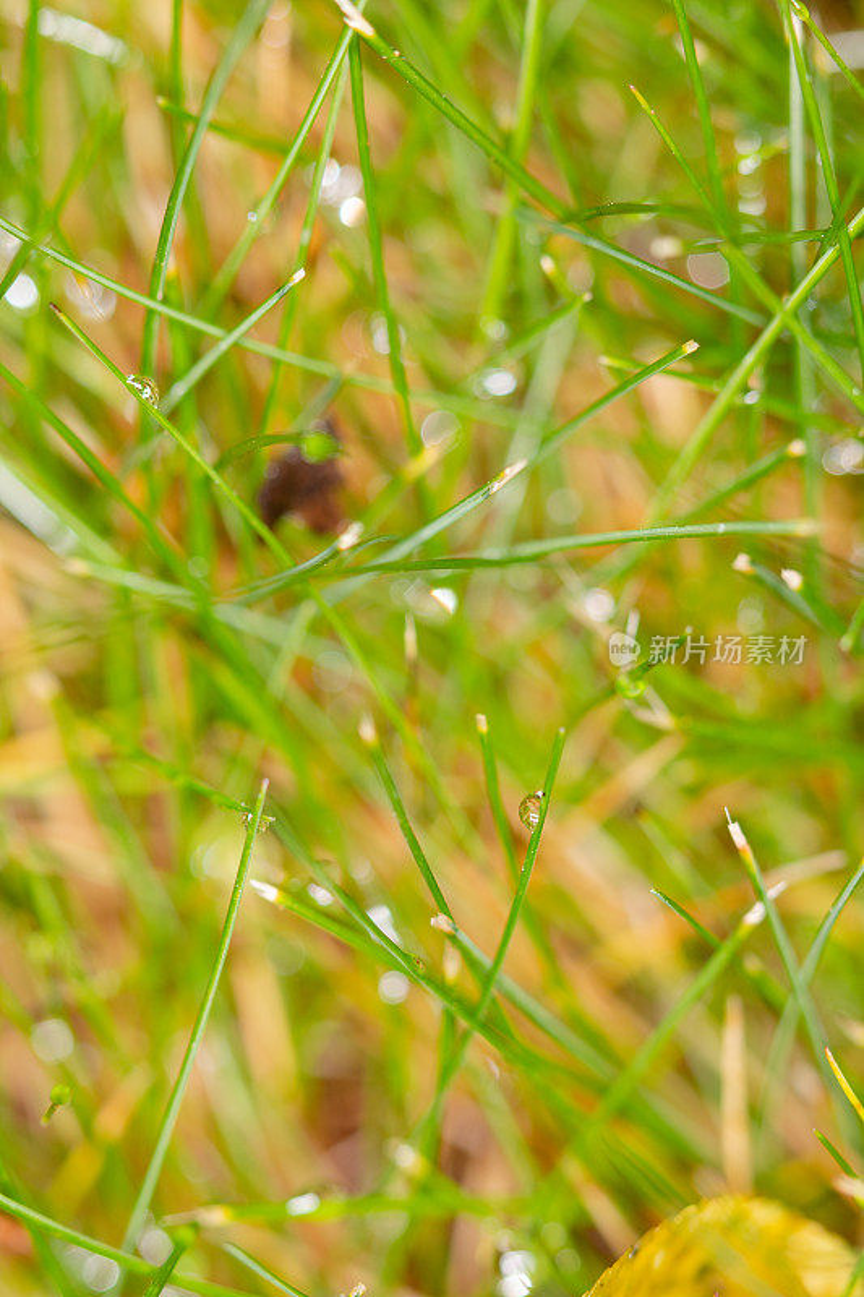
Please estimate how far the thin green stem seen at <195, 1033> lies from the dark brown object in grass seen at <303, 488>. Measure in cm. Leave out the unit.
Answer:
6.5
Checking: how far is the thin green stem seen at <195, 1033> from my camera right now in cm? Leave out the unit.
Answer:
16.7
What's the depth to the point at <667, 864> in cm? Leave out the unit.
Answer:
20.7
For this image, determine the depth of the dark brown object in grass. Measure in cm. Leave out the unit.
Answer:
20.1
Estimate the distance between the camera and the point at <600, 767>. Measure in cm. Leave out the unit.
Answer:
21.0
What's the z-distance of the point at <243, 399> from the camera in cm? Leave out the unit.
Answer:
21.0
